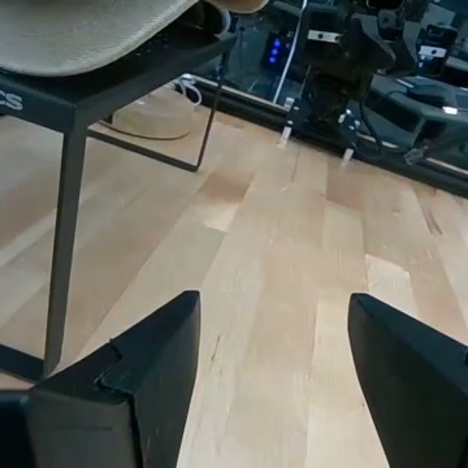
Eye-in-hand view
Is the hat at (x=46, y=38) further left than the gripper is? Yes
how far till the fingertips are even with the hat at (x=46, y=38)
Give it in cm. Approx. 6.6 centimetres
